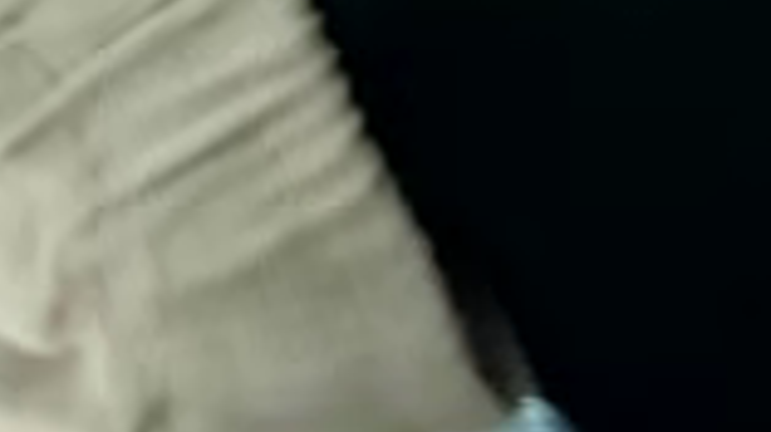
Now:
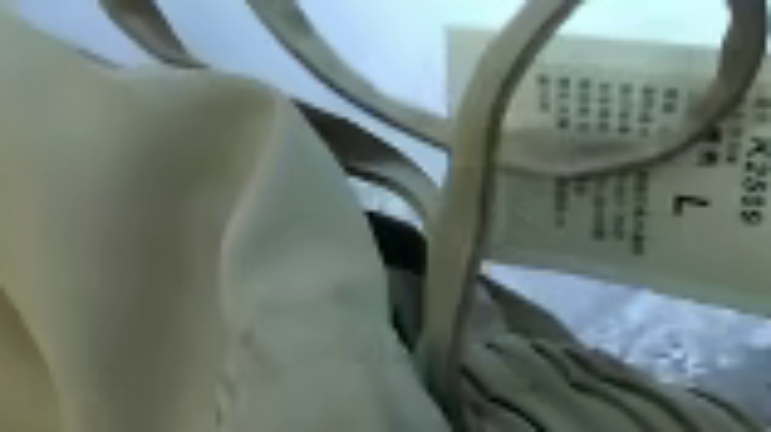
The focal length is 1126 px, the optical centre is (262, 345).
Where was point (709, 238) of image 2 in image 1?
out of view
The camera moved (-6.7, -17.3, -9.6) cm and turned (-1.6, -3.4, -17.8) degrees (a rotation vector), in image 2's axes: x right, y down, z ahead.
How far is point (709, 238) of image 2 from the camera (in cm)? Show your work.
Same point in image 1: out of view, so can't triangulate
Estimated depth ~ 18.9 cm
